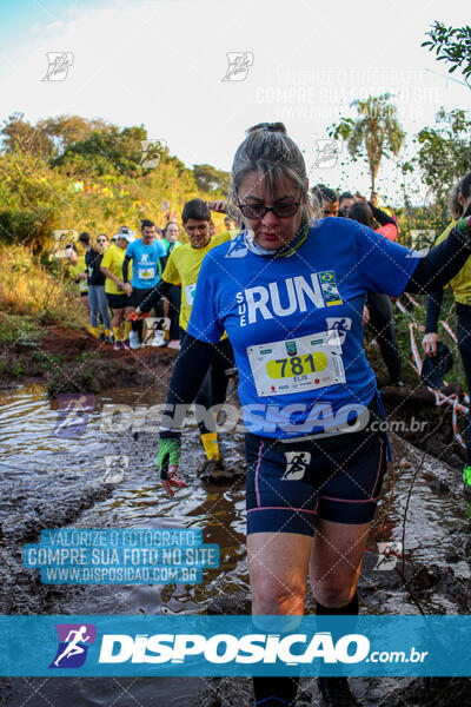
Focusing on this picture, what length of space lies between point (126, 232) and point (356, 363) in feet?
38.1

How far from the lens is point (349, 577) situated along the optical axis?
6.84 feet

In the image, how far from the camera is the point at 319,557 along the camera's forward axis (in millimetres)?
2115

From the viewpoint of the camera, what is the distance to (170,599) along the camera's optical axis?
3.15 meters

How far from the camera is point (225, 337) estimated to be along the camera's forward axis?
16.7 feet

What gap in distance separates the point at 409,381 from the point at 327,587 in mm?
5022

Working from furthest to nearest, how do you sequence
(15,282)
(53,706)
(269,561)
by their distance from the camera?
(15,282) > (53,706) > (269,561)

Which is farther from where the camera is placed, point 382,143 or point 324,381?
point 382,143

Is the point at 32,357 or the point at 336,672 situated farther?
the point at 32,357

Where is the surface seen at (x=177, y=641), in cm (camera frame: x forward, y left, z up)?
(278, 26, -129)

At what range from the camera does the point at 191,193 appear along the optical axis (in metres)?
29.7

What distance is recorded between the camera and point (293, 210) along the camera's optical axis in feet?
6.66

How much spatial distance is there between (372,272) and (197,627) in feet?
5.99

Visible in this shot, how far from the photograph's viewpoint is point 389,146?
26.6 ft

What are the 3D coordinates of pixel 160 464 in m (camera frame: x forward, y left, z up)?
(2.48, 0.30, -0.44)

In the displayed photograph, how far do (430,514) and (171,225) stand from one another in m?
8.32

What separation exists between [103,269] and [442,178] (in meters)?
6.86

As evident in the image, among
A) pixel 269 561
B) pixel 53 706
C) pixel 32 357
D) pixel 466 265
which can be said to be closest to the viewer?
pixel 269 561

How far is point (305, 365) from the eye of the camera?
202 cm

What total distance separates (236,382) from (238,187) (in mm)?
7281

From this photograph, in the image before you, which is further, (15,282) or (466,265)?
(15,282)

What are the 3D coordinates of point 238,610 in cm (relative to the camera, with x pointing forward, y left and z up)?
(297, -1, -123)

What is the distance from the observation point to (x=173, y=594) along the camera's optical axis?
3.20m
